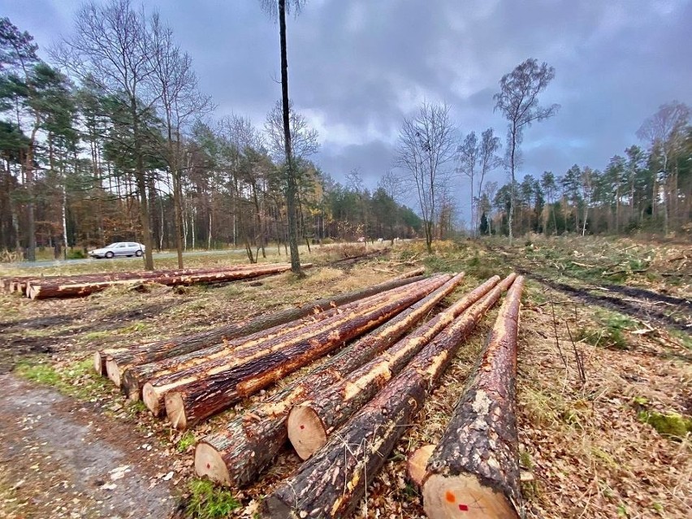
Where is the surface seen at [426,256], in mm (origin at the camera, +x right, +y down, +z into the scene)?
(5022, -202, 17203)

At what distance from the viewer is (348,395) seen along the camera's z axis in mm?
2482

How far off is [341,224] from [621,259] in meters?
29.5

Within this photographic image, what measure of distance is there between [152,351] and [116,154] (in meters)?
12.7

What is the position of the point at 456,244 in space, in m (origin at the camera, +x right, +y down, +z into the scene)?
(8.65, -1.20, 21.59)

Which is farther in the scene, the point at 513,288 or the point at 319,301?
the point at 513,288

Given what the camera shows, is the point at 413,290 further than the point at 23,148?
No

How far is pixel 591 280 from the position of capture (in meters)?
9.95

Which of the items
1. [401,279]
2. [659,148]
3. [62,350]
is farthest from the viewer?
[659,148]

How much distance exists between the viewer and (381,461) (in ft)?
6.70

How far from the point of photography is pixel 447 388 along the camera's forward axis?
331 centimetres

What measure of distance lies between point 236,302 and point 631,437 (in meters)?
7.31

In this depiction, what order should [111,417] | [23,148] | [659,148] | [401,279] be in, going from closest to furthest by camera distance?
[111,417]
[401,279]
[23,148]
[659,148]

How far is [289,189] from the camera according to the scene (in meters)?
10.2

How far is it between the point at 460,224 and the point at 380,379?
46085 millimetres

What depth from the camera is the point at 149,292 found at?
8398 mm

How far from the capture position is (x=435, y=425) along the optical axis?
8.49 feet

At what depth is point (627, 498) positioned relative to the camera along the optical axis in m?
1.91

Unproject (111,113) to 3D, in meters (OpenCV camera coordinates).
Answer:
(-9.09, -5.67, 10.73)

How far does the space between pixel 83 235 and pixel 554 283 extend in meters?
35.2

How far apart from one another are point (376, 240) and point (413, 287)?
31809 mm

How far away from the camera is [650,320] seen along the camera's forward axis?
18.4ft

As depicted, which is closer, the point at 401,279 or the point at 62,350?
the point at 62,350
